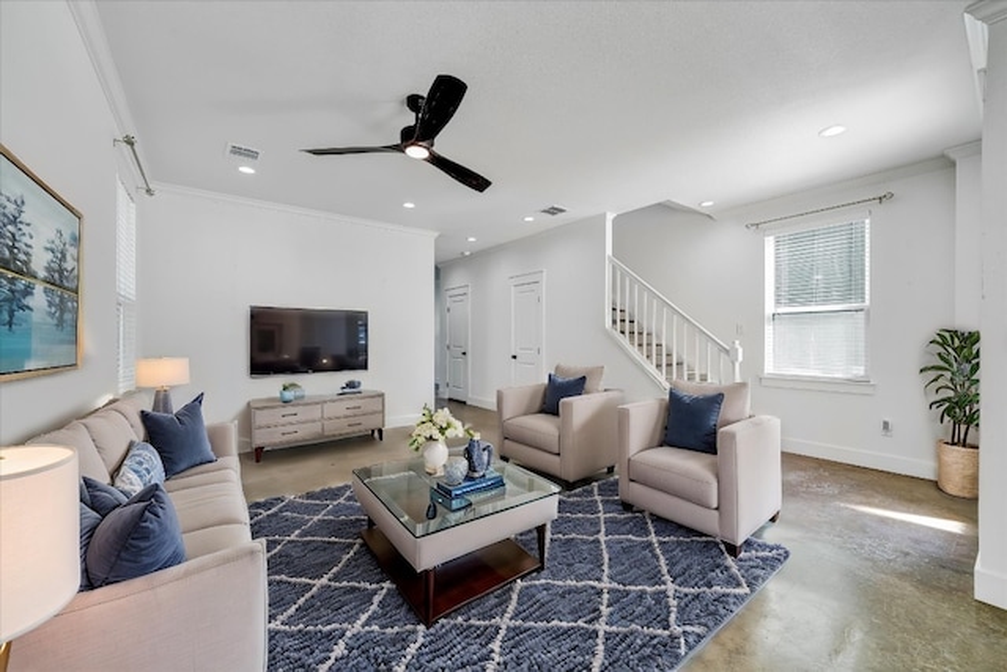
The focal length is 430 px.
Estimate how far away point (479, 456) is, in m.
2.312
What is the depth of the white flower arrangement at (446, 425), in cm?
245.1
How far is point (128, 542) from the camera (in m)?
1.072
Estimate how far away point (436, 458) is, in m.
2.473
